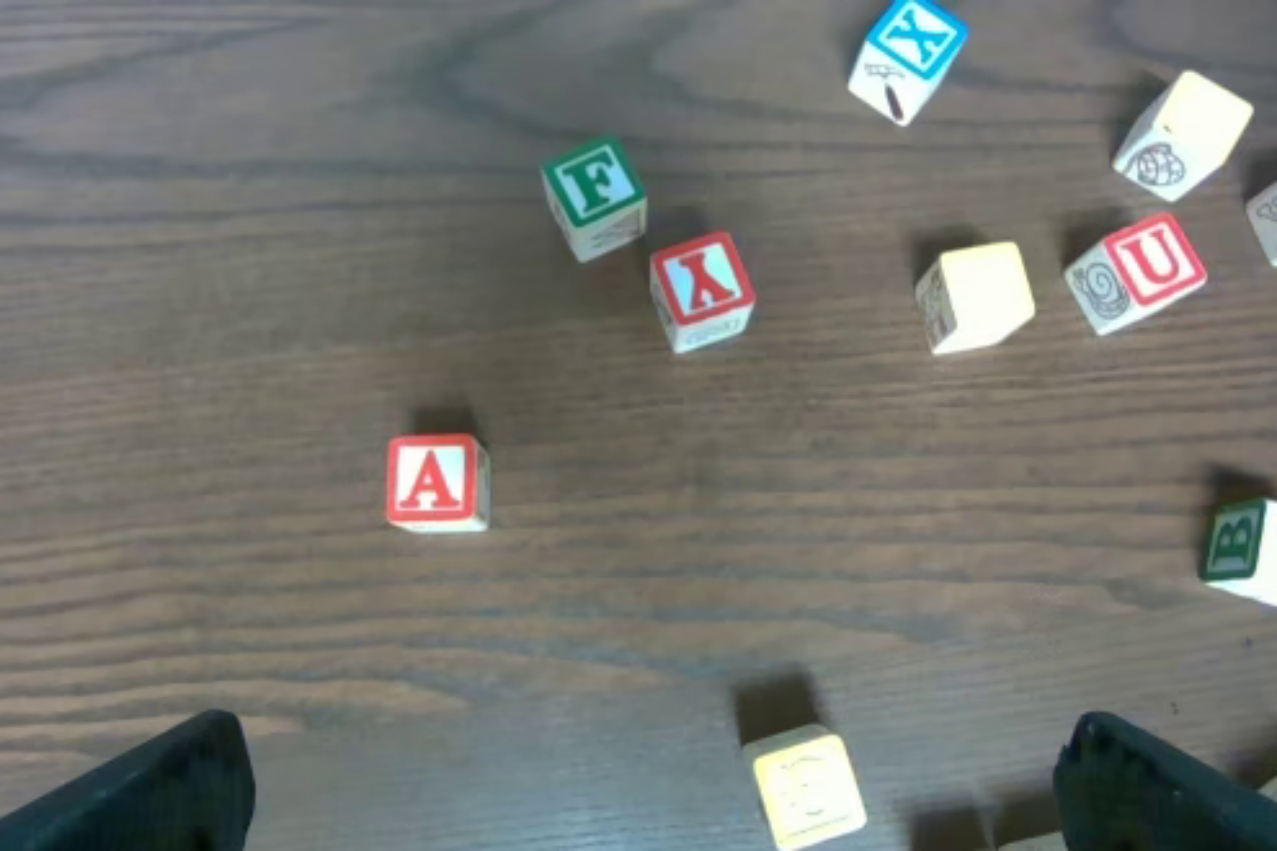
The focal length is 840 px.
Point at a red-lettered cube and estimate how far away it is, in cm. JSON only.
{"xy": [439, 475], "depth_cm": 28.7}
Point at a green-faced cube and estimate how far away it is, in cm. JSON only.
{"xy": [594, 184], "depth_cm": 30.8}
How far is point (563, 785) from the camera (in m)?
0.299
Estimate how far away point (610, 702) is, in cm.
30.4
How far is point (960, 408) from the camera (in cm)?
32.5
